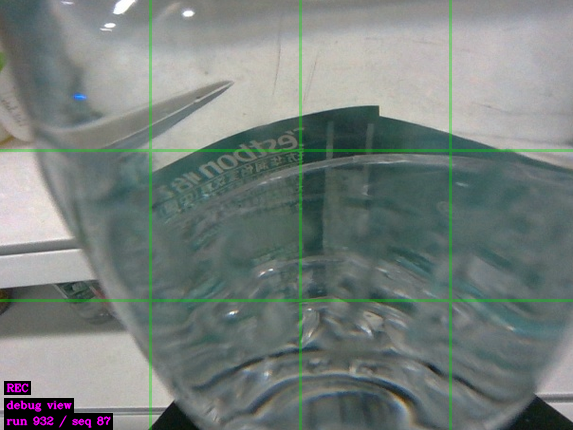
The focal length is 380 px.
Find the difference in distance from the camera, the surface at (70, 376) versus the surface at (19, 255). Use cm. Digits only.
24.3

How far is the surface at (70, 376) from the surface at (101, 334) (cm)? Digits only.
6.5

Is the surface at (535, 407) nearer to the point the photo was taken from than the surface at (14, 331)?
yes

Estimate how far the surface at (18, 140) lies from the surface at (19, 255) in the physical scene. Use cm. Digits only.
19.9

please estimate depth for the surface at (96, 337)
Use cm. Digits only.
55.1

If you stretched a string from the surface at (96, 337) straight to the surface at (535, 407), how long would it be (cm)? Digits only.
59.7

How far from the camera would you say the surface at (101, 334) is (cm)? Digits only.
55.4

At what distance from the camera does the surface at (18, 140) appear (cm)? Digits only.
40.7

